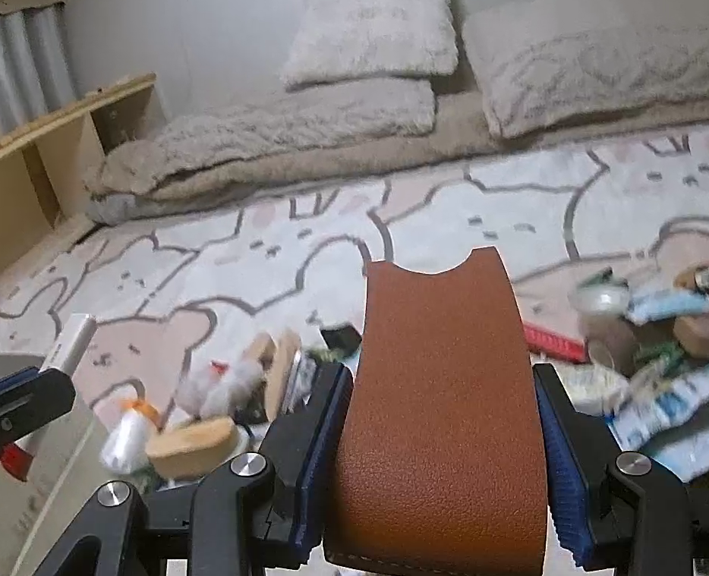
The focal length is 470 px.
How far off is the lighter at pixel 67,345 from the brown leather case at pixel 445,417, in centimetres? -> ~17.0 cm
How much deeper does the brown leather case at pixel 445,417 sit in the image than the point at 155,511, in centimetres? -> ~2.1 cm
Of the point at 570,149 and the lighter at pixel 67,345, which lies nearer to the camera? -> the lighter at pixel 67,345
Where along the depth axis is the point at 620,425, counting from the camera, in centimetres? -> ~25.4 cm
